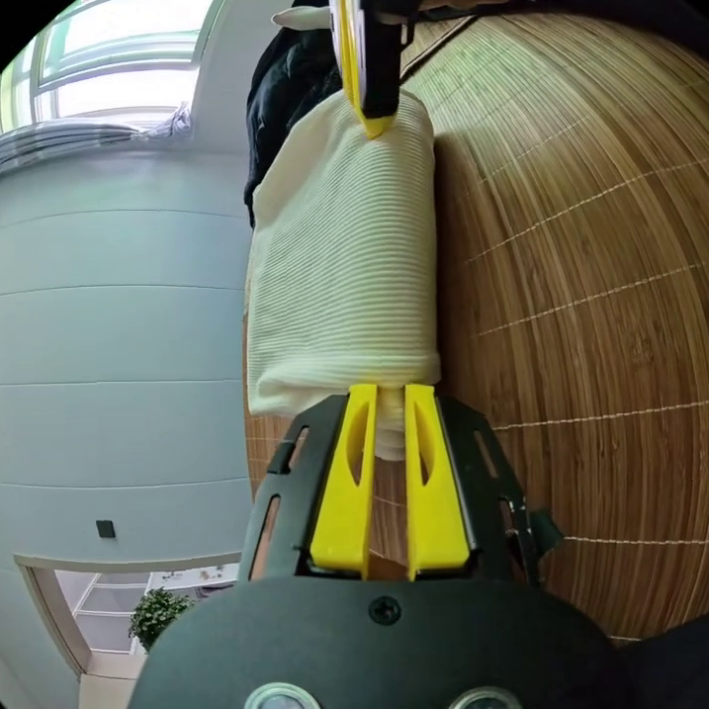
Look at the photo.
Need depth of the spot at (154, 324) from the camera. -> about 211.2 cm
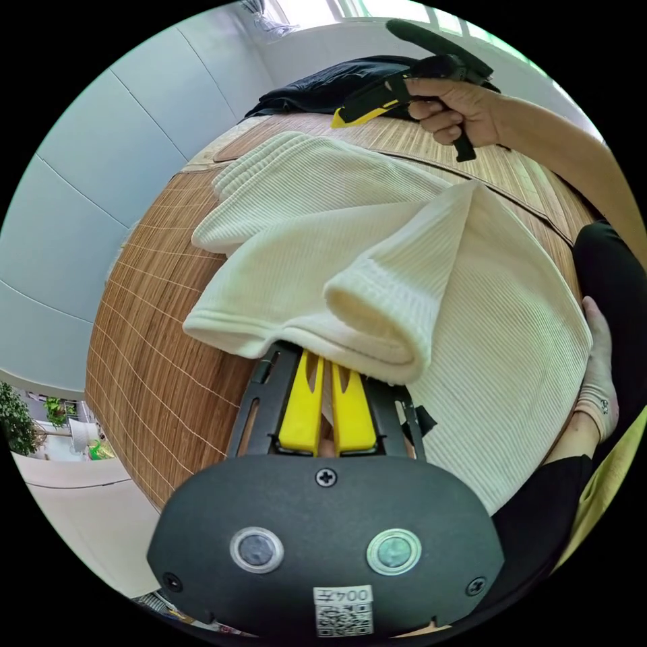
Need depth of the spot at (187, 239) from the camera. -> about 42.4 cm
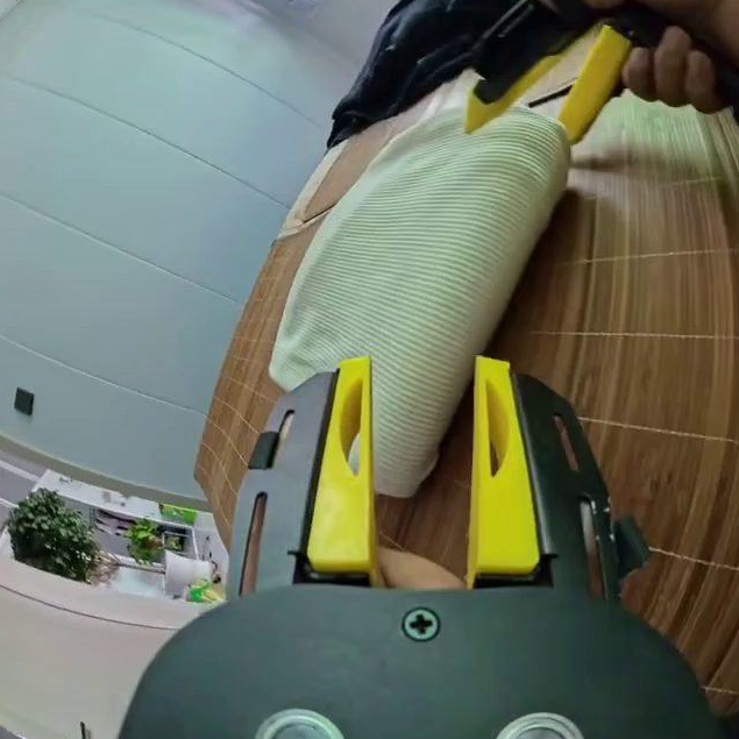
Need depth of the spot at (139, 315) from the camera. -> about 201.6 cm
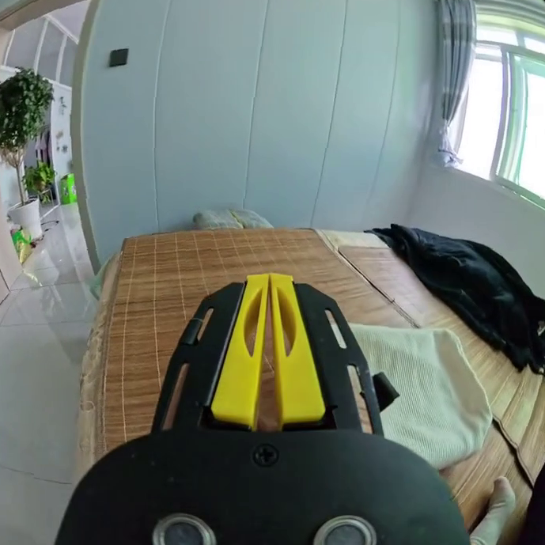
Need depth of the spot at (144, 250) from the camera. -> about 110.3 cm
